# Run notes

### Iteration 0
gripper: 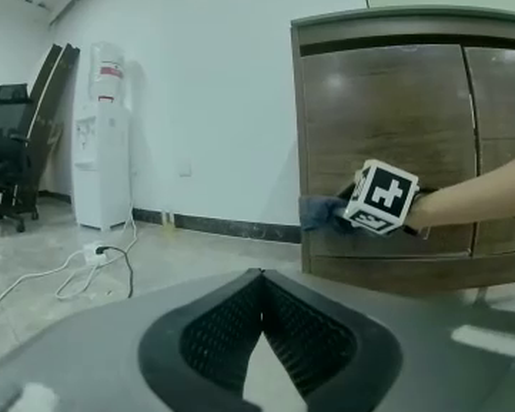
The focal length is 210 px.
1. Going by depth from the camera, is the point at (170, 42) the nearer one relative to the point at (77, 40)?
Yep.
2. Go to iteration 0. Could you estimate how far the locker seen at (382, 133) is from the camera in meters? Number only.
0.375

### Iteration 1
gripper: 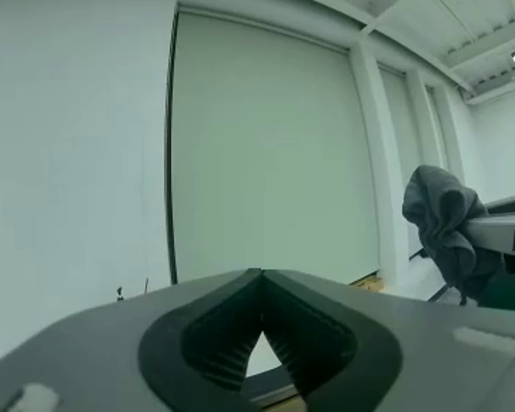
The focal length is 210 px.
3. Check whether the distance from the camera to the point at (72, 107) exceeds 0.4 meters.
Yep.
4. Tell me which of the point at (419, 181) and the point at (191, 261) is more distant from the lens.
point at (191, 261)
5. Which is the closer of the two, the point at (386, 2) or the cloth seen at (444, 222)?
cloth seen at (444, 222)
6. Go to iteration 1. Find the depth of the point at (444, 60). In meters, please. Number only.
1.821
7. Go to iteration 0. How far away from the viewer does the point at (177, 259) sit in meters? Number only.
0.915
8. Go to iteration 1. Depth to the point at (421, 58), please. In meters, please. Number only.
1.829
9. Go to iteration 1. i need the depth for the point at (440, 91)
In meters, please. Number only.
2.139
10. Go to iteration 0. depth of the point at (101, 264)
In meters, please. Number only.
0.790
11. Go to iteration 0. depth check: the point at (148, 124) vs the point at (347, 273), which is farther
point at (148, 124)
